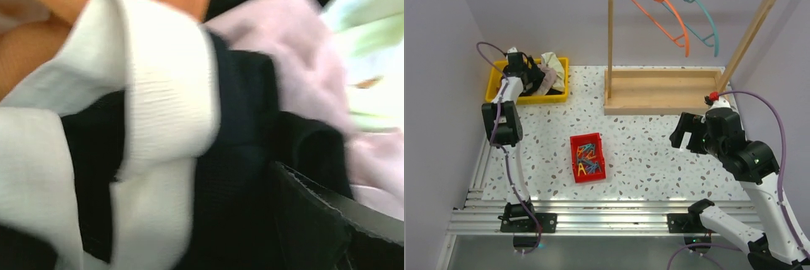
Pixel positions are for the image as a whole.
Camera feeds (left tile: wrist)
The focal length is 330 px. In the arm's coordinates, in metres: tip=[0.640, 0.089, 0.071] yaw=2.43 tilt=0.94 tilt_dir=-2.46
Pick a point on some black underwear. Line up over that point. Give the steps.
Black underwear: pixel (251, 127)
Spot straight below the gripper: (171, 168)
Error right in the picture ~ 0.016 m
Error up in the picture ~ 0.017 m
Picture right, in the arm's axes = (cos(yaw), sin(yaw)) = (cos(2.43), sin(2.43)) = (-0.757, 0.653)
Picture up, in the arm's axes = (-sin(yaw), cos(yaw)) = (-0.653, -0.757)
Move = error right * picture right + error up * picture up = 0.016 * (-0.757, 0.653) + 0.017 * (-0.653, -0.757) = (-0.023, -0.002) m
New position = tip + move = (0.640, 0.089) + (-0.023, -0.002) = (0.617, 0.087) m
Distance to move = sqrt((-0.023)**2 + (-0.002)**2) = 0.023 m
Lined up to begin with (within 0.02 m)? 0.023 >= 0.02, so no
